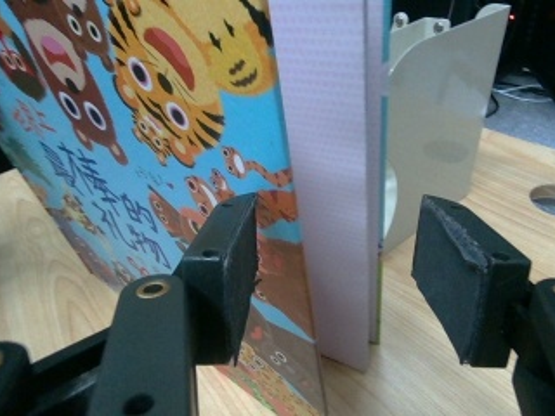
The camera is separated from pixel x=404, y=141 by 253 millimeters.
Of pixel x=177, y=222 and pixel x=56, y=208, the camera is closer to pixel x=177, y=222.
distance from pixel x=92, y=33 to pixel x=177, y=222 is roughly 81 millimeters
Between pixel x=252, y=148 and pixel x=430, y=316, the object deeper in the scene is pixel x=430, y=316.
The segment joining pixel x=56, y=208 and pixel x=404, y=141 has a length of 264 millimeters.
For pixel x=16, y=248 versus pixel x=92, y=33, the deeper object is pixel x=16, y=248.
